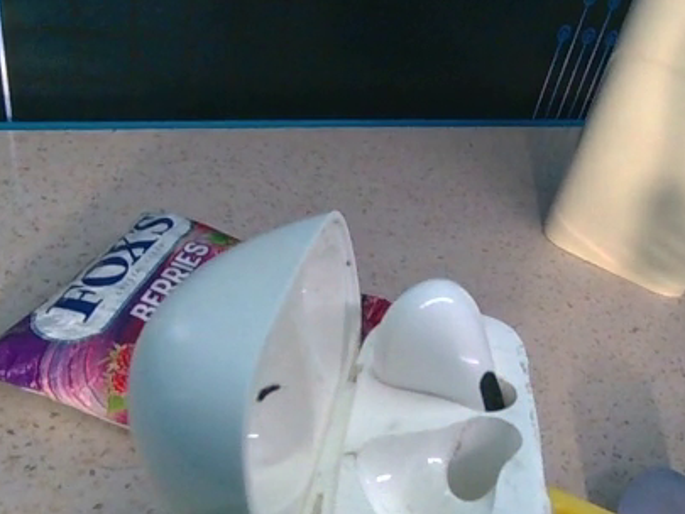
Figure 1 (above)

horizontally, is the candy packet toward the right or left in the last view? Left.
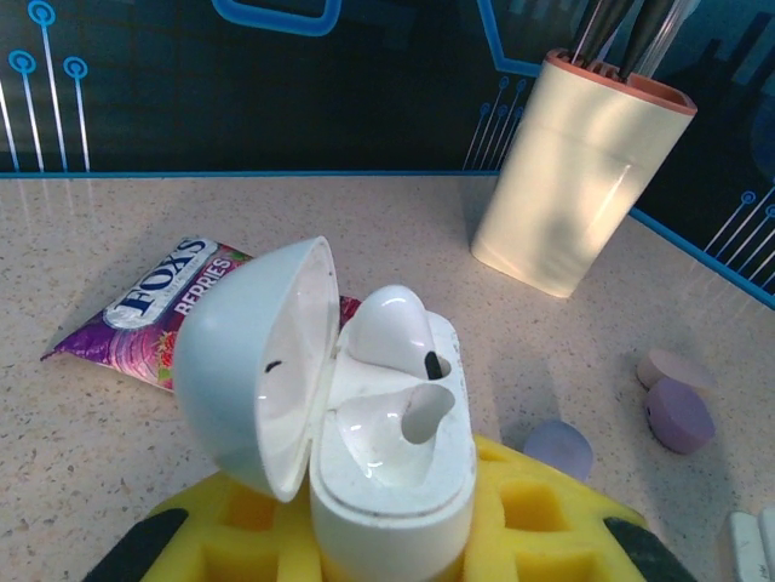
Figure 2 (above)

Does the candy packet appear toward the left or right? Left.
